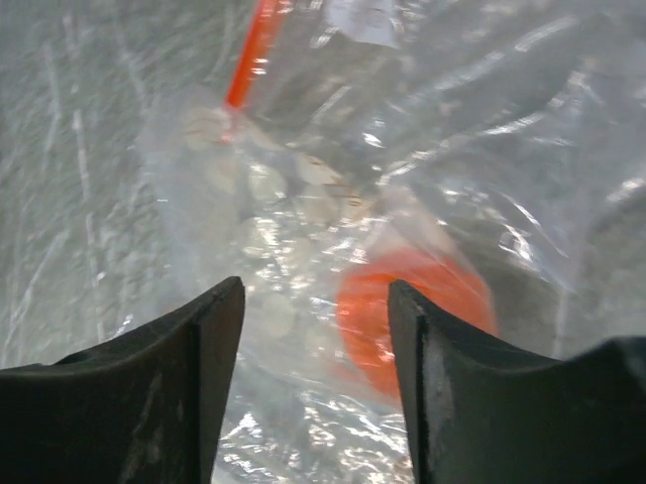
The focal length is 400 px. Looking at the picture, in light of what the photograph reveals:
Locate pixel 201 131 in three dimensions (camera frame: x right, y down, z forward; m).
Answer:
(-0.105, -0.087, 0.320)

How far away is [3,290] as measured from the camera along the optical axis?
0.44 m

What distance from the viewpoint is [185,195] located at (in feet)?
1.06

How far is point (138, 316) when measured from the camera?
1.106 ft

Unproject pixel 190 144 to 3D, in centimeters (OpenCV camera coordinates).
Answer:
(-11.5, -7.8, 32.5)

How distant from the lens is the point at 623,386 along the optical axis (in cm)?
3.5

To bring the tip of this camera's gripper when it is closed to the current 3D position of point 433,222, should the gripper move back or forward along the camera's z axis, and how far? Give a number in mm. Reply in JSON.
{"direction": "forward", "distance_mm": 83}

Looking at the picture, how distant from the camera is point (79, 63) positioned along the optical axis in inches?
15.91

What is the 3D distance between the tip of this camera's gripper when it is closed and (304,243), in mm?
122

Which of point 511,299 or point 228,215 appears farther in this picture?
point 228,215

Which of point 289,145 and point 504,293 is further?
point 289,145

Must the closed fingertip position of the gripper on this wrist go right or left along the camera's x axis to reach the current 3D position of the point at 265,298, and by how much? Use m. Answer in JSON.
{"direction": "left", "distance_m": 0.043}

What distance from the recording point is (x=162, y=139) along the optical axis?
341 mm

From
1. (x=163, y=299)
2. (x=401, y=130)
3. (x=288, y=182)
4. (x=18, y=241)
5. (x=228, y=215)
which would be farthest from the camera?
(x=18, y=241)

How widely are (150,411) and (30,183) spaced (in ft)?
1.55

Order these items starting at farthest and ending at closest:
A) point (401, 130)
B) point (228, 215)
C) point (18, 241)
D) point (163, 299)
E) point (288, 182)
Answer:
1. point (18, 241)
2. point (163, 299)
3. point (228, 215)
4. point (288, 182)
5. point (401, 130)

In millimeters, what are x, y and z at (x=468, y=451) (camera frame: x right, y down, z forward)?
(24, 37, 69)

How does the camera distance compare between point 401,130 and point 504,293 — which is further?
point 401,130

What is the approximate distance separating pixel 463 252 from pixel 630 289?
0.259 ft

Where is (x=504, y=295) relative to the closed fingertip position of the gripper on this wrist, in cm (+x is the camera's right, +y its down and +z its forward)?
(9.6, 1.4, 6.3)

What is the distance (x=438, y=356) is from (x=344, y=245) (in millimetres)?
177

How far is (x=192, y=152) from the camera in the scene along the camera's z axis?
0.32 m

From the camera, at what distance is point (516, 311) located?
0.21 m

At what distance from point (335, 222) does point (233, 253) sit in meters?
0.09

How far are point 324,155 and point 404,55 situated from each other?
0.08 metres

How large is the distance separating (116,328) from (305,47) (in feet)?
0.93

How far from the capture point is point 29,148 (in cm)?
43.4
